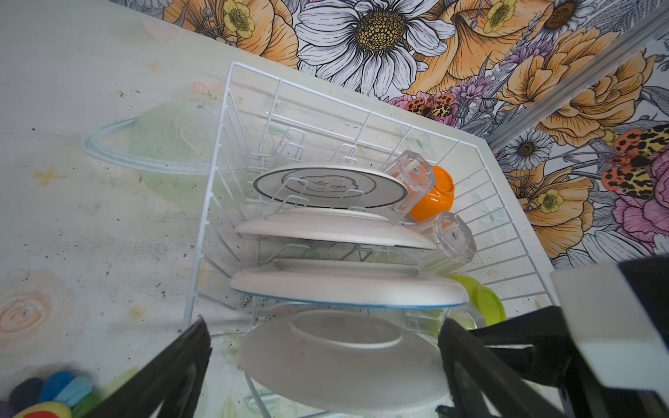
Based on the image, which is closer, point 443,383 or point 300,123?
point 443,383

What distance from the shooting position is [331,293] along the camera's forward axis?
5.32 inches

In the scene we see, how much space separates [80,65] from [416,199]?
0.51m

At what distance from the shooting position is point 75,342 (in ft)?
0.67

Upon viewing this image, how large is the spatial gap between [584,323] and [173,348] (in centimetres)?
14.3

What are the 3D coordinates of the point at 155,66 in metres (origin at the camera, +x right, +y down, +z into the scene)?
(-0.275, -0.203, 0.378)

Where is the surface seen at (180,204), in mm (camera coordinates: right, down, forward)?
(-183, 4, 295)

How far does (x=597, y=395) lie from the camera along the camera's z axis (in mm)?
120

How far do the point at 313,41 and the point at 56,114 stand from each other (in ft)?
1.43

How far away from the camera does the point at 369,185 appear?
0.28m

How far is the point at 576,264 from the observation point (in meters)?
0.61

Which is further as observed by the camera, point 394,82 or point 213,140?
point 394,82

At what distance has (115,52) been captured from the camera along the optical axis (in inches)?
14.14

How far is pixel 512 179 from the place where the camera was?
76.7cm

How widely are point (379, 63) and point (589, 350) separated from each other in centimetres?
59.6

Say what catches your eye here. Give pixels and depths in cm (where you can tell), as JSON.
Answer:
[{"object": "blue-edged plate", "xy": [344, 286], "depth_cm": 13.7}, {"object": "dish rack", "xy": [217, 159]}]

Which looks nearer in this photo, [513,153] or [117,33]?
[117,33]

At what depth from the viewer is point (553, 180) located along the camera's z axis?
0.67 meters
